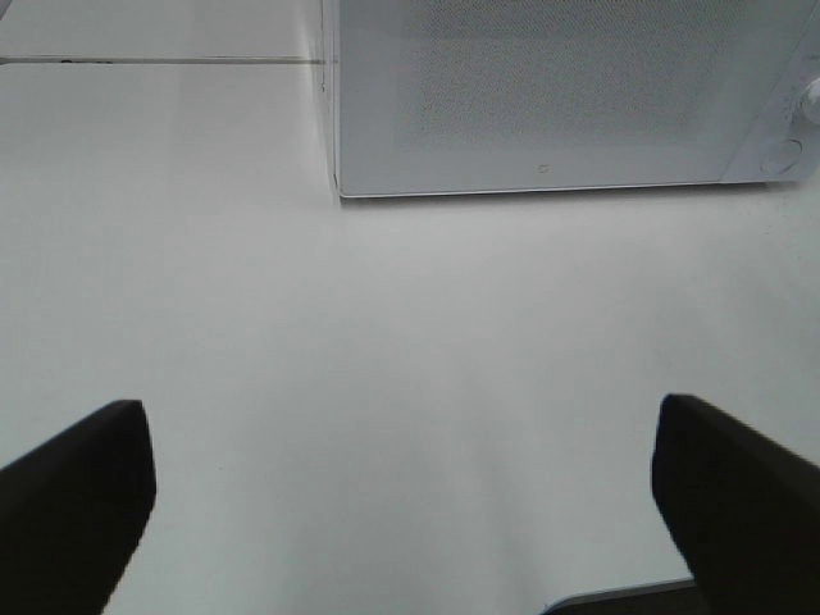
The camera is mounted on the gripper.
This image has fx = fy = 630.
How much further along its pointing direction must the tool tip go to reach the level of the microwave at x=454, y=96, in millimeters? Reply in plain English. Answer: The microwave at x=454, y=96 lies ahead of the gripper tips, along the gripper axis, by 376mm.
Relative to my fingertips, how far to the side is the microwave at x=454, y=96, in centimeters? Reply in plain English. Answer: For the fingers to line up with the microwave at x=454, y=96, the hand should shift 3.9cm right.
